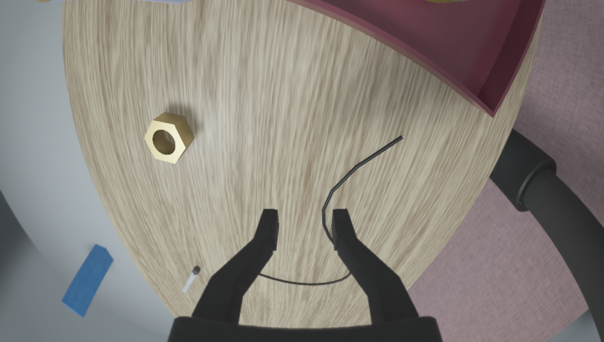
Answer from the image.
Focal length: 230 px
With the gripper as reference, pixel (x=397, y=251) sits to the right.
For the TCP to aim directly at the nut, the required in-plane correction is 133 millimetres left and 21 millimetres up.
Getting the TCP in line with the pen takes 181 millimetres left and 217 millimetres down.
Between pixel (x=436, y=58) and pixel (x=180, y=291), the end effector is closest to pixel (x=436, y=58).
